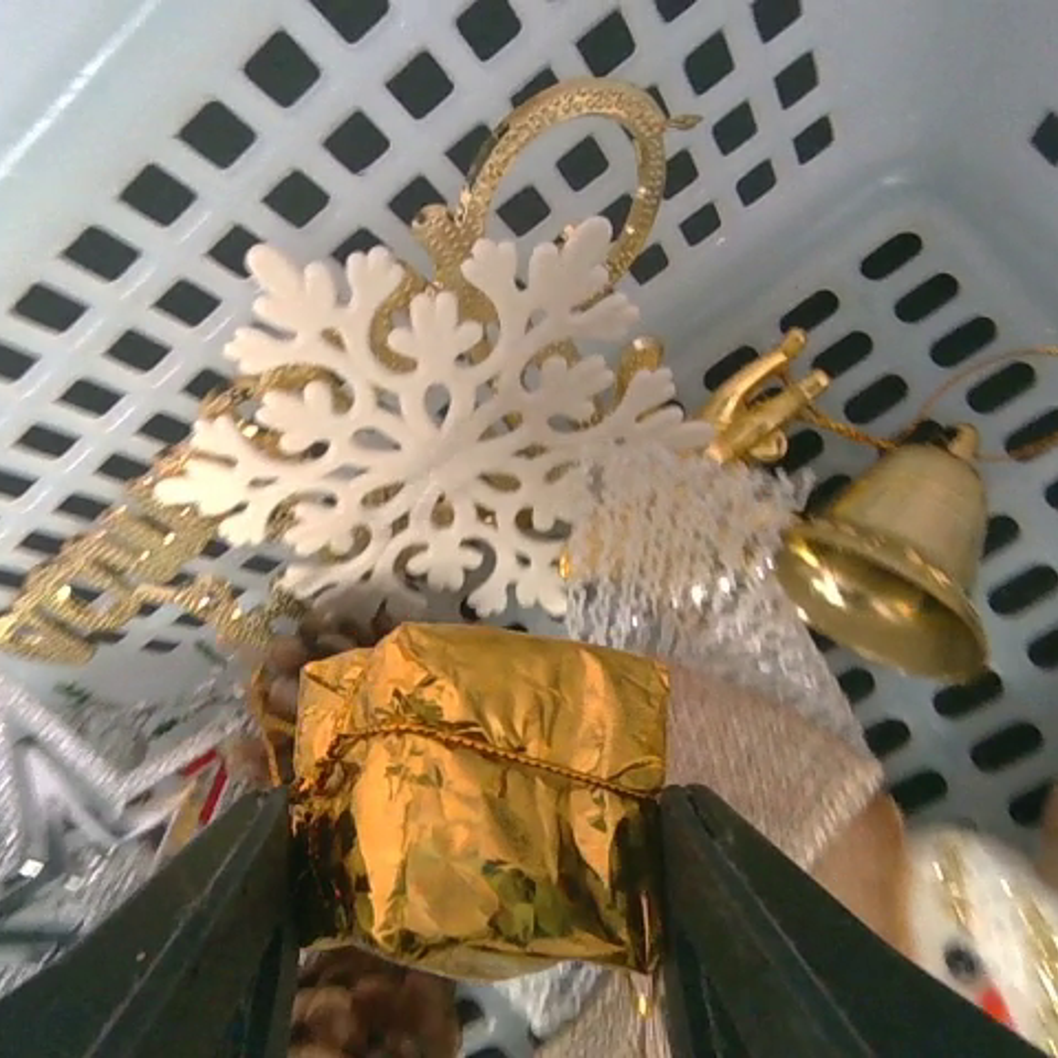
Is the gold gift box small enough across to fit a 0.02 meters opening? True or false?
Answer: false
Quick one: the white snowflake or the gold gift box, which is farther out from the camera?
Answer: the white snowflake
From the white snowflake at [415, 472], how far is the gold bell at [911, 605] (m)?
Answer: 0.081 meters
